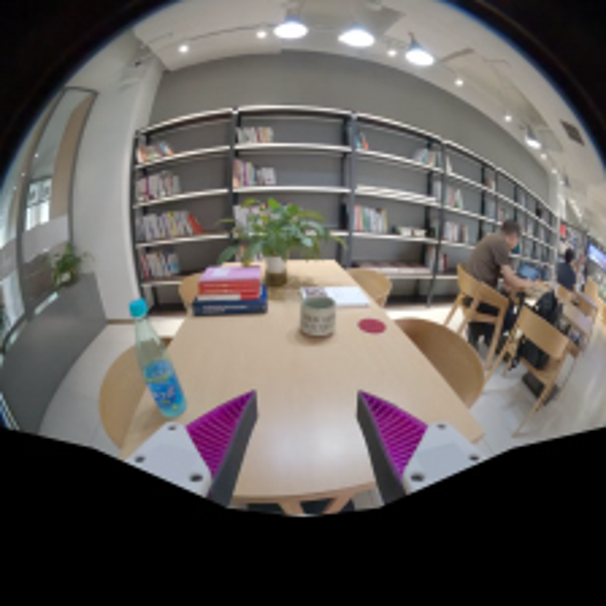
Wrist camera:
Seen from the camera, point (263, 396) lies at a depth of 1.5 ft.
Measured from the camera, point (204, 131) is 5.7 ft away.
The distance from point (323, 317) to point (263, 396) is 0.9 ft.
